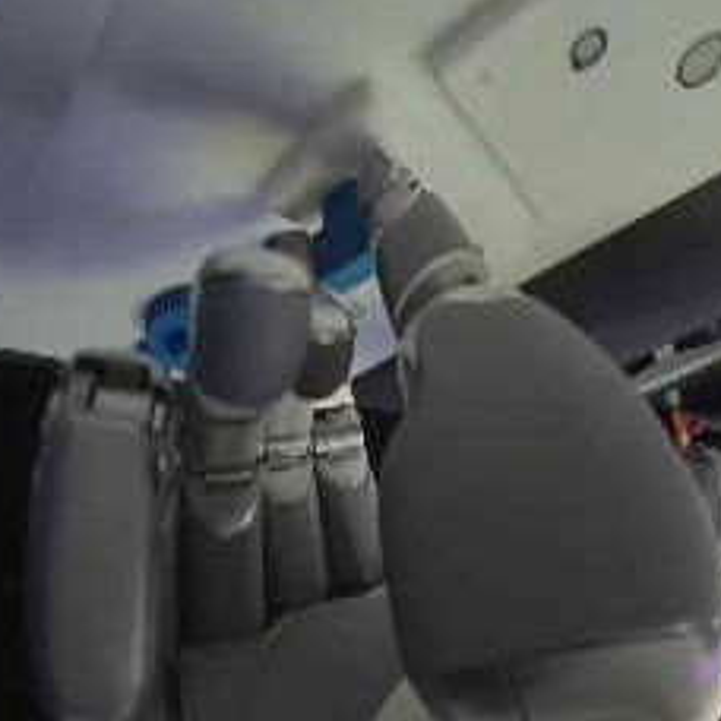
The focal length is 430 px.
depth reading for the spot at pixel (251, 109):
11.0 centimeters
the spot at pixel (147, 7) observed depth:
7.7 centimeters
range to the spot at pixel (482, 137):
13.1 centimeters
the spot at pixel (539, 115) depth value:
12.0 centimeters
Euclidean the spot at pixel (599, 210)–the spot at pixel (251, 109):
16.1 centimeters
